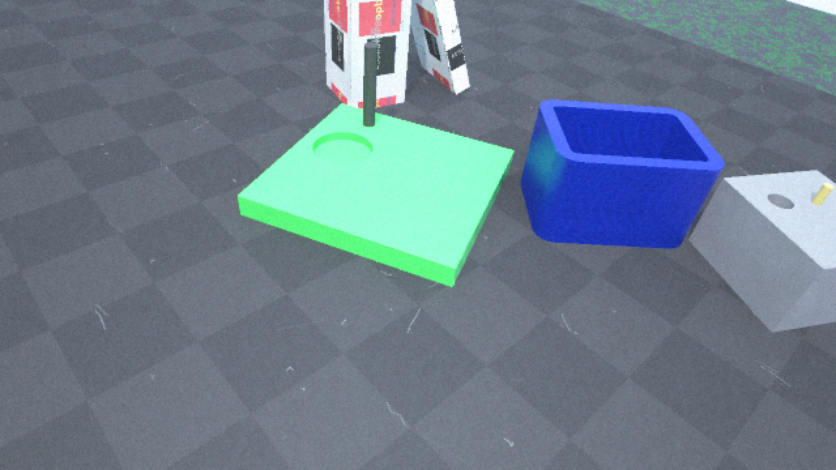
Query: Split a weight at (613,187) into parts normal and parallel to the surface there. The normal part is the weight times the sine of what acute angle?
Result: About 0 deg.
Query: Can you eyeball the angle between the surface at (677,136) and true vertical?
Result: About 0 deg.
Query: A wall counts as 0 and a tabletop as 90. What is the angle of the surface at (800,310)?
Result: About 0 deg.
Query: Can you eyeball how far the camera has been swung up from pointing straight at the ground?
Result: About 49 deg.
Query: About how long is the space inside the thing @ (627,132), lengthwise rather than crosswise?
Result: About 3 in.
